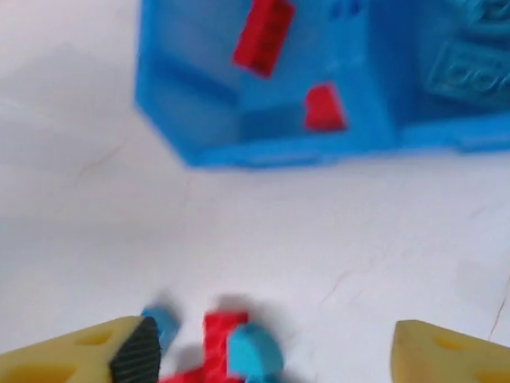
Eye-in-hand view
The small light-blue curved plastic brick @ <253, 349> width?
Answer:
Maybe 4.0 centimeters.
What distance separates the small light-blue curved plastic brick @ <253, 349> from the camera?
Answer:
It's 32.3 centimeters away.
